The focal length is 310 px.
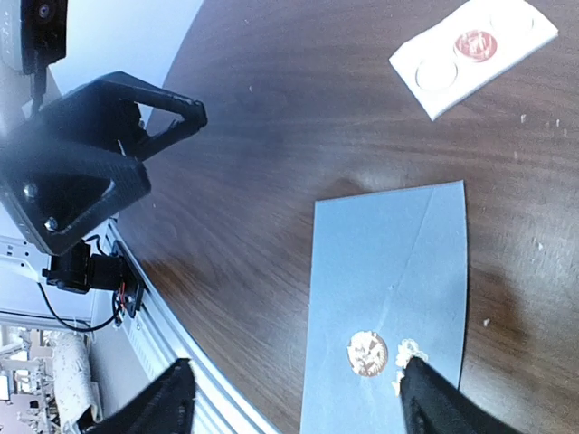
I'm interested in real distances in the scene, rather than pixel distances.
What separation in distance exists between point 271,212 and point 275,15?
10.41 inches

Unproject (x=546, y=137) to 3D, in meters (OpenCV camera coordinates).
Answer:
(0.143, -0.044, 0.128)

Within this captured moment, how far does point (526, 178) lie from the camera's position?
0.442 feet

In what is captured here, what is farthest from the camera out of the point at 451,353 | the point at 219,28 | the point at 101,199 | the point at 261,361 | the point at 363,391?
the point at 219,28

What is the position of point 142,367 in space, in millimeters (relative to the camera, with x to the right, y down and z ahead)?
(-231, 233, 390)

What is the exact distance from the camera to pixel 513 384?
0.382ft

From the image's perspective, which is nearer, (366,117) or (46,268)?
(366,117)

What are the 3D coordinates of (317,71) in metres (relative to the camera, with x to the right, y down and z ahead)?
(0.021, -0.132, 0.262)

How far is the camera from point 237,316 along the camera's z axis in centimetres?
26.9

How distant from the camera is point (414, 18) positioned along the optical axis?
20.0cm

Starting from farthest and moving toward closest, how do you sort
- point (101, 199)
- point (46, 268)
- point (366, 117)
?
point (46, 268), point (366, 117), point (101, 199)

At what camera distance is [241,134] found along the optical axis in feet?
1.052

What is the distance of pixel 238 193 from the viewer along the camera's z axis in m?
0.301

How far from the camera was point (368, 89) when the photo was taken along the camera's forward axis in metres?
0.220

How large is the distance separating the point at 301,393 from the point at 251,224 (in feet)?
0.501

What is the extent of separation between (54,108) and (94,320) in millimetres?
689

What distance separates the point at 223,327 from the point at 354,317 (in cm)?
14.5

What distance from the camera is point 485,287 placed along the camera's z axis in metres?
0.142

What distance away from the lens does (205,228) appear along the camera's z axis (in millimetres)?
331

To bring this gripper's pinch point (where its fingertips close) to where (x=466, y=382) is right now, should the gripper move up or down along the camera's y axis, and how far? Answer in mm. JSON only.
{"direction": "down", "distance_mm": 38}

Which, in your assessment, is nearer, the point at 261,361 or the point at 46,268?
the point at 261,361

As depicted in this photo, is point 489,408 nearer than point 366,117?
Yes

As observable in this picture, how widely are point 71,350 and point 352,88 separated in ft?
2.679

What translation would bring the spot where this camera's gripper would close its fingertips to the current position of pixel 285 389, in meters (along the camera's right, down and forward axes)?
(-0.008, 0.083, 0.124)

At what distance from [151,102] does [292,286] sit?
16.3 cm

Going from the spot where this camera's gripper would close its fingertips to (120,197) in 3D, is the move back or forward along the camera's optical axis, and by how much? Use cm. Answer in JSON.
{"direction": "forward", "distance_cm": 2.4}

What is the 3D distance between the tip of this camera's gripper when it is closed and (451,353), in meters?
0.104
